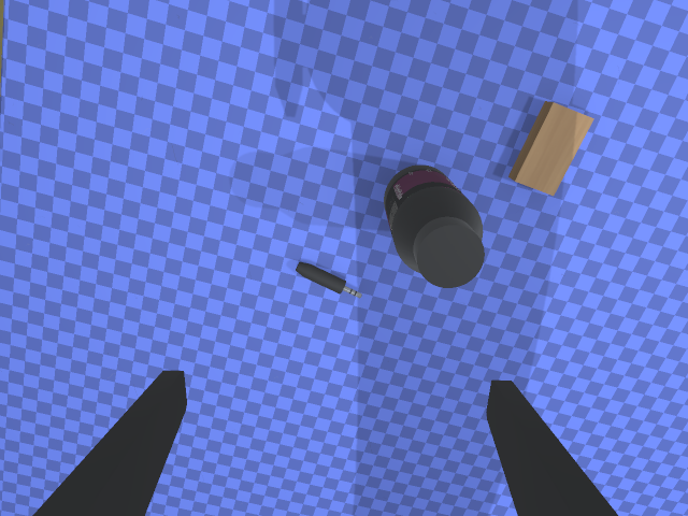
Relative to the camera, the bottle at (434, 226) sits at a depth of 0.221 m.
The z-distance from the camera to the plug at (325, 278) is 0.330 m.
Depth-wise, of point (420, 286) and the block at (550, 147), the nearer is the block at (550, 147).
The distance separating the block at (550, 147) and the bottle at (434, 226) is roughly 0.122 m.
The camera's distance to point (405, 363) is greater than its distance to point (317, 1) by 0.083 m.
